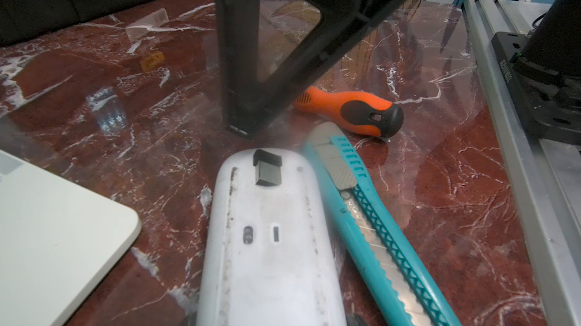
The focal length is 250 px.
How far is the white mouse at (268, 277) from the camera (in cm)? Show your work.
Physical span ≈ 5.1 cm
Edge pixels: (202, 277), (338, 277)
Apparent span = 338 - 202 = 136 px
Depth = focal length · physical span / apparent span = 250 · 5.1 / 136 = 9.4 cm
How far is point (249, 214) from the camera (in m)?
0.106
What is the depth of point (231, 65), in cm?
9.4
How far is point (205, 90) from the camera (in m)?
0.225
